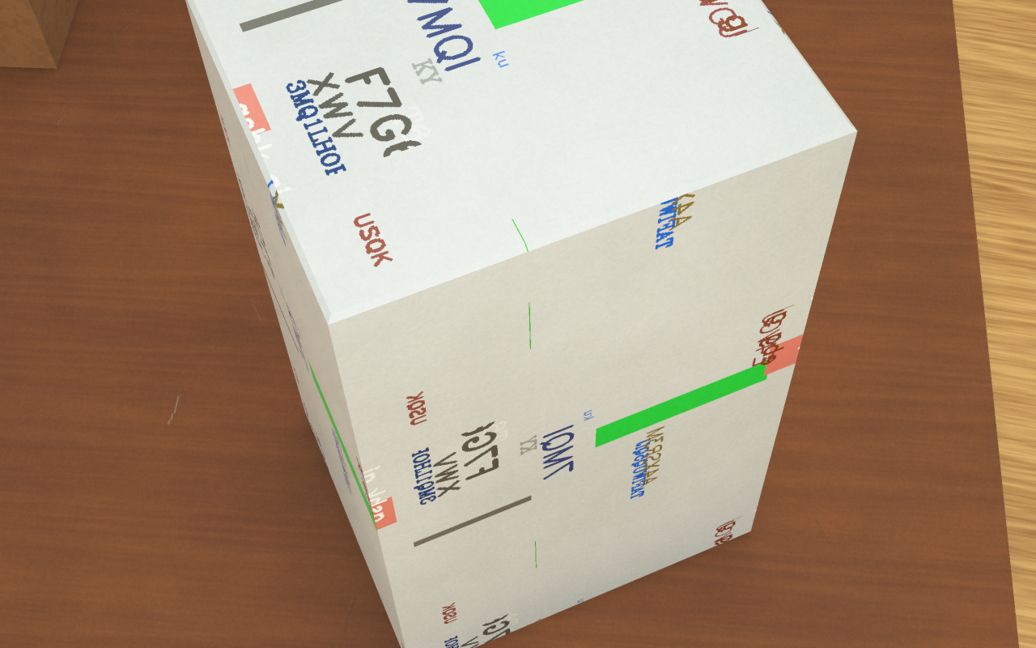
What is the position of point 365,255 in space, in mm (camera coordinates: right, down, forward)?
(-20, -9, 191)

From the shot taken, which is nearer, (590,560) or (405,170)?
(405,170)

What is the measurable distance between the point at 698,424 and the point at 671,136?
72mm

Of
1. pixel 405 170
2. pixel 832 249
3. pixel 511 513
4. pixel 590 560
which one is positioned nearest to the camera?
pixel 405 170

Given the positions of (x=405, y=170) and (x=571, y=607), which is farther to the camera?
(x=571, y=607)

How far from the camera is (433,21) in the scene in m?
0.214

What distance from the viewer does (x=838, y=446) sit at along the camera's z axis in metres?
0.323

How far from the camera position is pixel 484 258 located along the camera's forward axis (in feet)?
0.625

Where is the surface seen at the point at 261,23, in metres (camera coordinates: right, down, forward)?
(-0.038, -0.044, 0.214)

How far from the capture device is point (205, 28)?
0.214 m

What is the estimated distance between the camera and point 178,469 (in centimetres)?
32.3

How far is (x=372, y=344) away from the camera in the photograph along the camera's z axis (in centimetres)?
19.4

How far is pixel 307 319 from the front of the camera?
0.217 metres

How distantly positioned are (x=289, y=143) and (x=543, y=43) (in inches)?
1.55

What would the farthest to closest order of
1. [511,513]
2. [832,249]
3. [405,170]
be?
[832,249] → [511,513] → [405,170]

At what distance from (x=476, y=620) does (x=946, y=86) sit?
0.628 ft

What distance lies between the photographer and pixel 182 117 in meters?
0.378

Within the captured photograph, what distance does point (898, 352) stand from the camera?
0.335 meters

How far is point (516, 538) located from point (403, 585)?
2.2cm

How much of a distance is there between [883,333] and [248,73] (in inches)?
7.18

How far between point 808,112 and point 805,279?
0.036 meters

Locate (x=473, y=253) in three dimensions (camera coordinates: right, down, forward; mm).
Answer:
(-6, -9, 191)

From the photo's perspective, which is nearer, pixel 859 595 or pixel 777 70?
pixel 777 70
